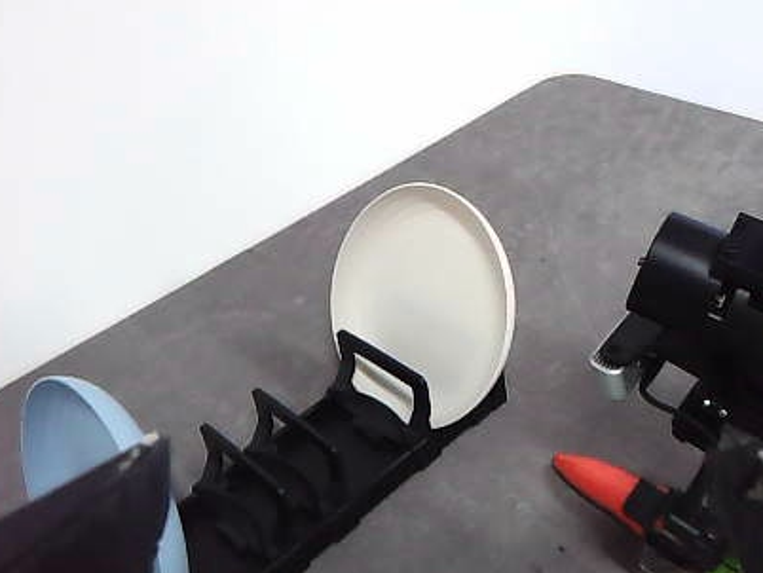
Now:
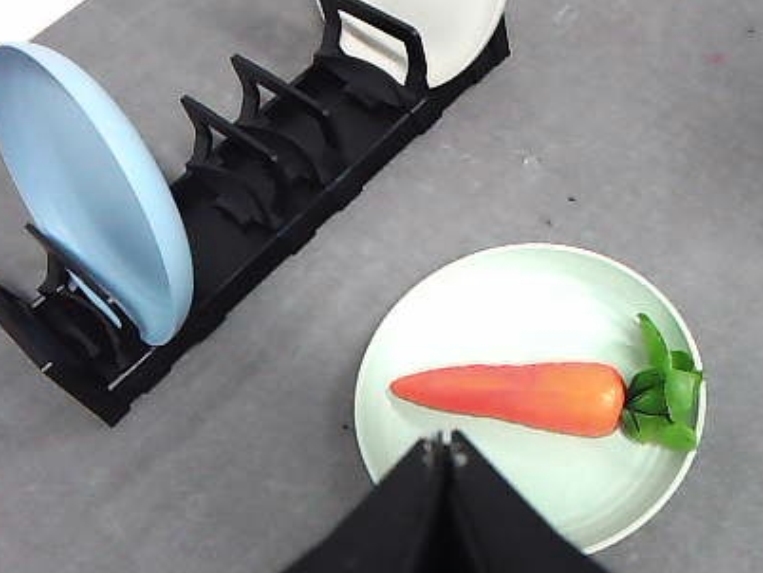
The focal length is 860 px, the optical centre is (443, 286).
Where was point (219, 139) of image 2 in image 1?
[228, 464]
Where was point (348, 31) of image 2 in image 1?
[360, 369]
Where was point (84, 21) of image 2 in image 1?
[117, 340]
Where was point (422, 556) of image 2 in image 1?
on the gripper
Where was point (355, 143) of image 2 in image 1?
[357, 476]
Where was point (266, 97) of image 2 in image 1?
[277, 426]
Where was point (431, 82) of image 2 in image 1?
[434, 424]
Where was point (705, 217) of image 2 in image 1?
out of view
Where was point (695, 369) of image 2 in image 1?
out of view
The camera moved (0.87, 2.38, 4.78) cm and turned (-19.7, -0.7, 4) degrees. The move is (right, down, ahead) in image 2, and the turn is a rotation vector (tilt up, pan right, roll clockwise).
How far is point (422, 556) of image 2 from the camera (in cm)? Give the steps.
In image 1: it moves with the camera, so can't triangulate
Estimated depth ≈ 10.1 cm
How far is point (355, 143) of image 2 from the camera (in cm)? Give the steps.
In image 1: (357, 476)
Lens distortion: small
Without the rotation = (357, 476) rotated by (19.7, 0.7, -4) degrees = (372, 182)
Shift in y = 182 - 143 = 39 px
Pixels from centre = 182 - 286 = -104 px
Depth = (focal length × move down - pixels from centre × move ahead) / shift = (860 × 2.38 - (-104) × 4.78) / 39 = (2046.8 - (-497.12)) / 39 = 2543.92 / 39 = 65.2 cm
